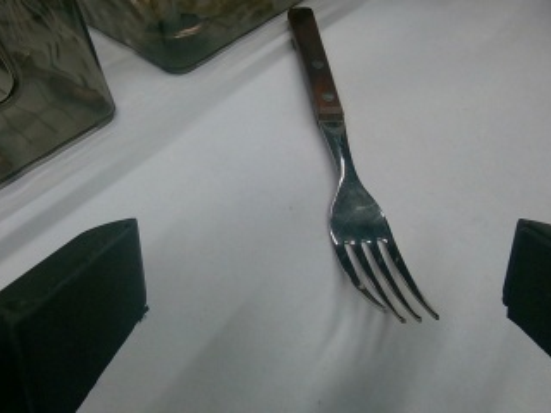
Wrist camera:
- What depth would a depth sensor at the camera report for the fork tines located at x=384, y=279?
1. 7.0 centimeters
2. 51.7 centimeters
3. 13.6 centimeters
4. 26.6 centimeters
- 3
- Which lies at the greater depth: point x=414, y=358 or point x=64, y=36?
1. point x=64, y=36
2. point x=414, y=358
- 1
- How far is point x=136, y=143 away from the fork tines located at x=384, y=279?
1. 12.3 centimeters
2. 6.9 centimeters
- 1
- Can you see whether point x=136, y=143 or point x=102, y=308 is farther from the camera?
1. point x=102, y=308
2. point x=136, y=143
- 2
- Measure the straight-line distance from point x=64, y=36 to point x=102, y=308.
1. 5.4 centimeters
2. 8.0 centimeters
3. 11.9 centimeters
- 3
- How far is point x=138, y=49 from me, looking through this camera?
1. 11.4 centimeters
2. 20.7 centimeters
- 2
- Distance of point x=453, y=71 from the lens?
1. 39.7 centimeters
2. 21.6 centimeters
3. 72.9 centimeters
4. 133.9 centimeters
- 2
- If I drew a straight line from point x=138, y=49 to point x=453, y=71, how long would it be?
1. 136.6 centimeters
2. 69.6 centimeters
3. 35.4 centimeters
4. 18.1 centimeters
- 4
